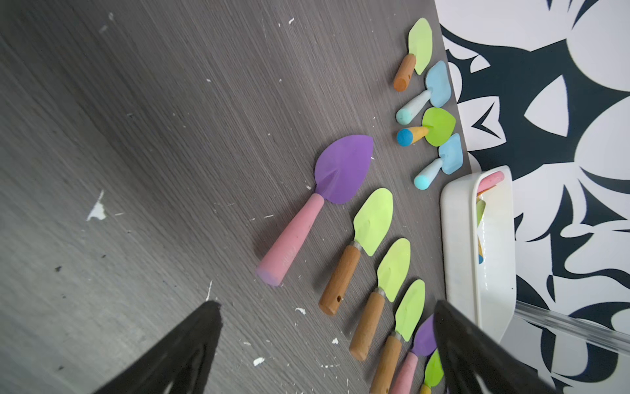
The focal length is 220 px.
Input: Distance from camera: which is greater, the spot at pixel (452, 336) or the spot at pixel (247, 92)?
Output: the spot at pixel (247, 92)
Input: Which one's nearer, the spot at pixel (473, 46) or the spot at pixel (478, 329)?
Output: the spot at pixel (478, 329)
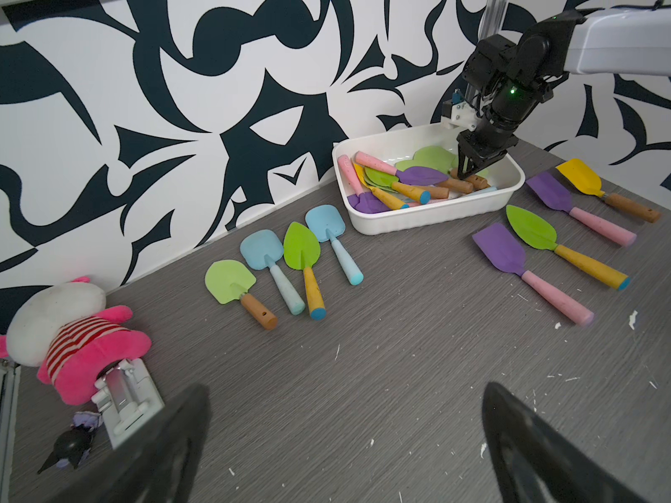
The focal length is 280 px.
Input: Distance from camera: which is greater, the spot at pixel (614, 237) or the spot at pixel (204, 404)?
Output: the spot at pixel (614, 237)
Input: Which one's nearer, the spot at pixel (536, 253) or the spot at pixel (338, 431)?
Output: the spot at pixel (338, 431)
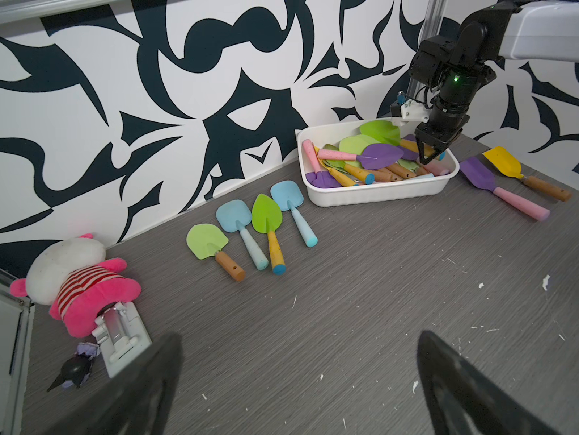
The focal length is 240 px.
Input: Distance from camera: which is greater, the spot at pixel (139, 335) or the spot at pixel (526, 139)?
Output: the spot at pixel (526, 139)
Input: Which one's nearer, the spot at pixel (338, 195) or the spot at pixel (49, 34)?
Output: the spot at pixel (49, 34)
